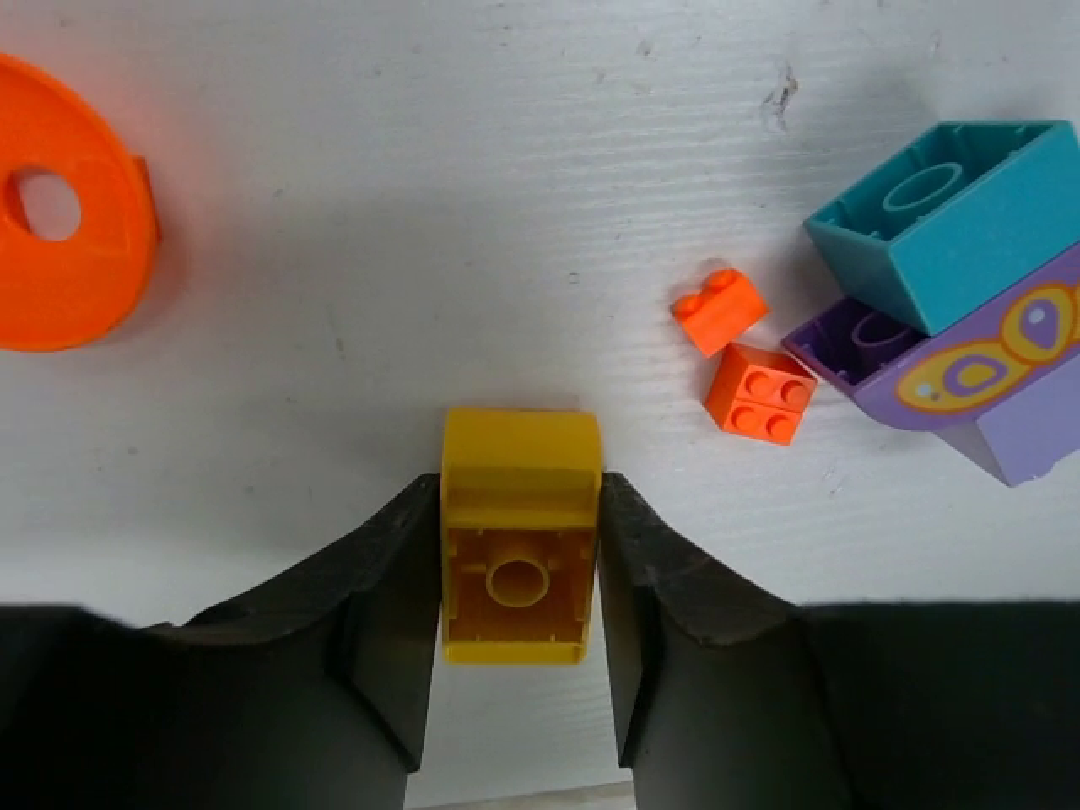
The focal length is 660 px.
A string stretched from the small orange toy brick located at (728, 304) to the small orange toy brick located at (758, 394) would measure 1.9 cm.
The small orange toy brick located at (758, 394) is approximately 1.9 cm in width.
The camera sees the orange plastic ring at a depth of 11.4 cm.
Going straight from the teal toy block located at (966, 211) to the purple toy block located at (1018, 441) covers 4.5 cm.
